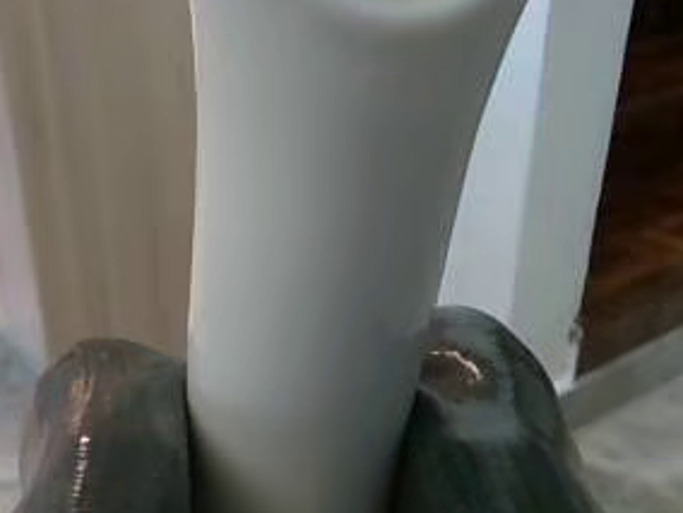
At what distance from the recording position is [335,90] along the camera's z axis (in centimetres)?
6.7

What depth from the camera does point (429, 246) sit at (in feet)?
0.264

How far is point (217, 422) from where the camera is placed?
8.0 cm

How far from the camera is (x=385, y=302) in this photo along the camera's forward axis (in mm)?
76

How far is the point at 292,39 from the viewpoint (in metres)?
0.066

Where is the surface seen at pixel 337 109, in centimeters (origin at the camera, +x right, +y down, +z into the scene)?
(0.0, -1.0, 6.8)

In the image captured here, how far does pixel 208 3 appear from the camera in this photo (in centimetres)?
6.8

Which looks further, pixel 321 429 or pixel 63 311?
pixel 63 311

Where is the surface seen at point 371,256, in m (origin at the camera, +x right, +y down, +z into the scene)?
(0.002, 0.000, 0.075)

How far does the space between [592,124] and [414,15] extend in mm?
1118

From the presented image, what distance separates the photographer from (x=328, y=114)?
0.068 m

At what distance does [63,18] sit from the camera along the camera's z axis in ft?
3.854

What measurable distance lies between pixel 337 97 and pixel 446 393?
0.109 feet

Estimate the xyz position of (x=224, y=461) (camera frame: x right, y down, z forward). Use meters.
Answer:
(-0.010, 0.017, 0.080)

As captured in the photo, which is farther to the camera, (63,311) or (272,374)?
(63,311)

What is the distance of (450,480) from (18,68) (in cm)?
119.0

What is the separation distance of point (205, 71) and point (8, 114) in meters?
1.198

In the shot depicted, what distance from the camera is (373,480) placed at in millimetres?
84

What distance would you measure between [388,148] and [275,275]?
0.50 inches
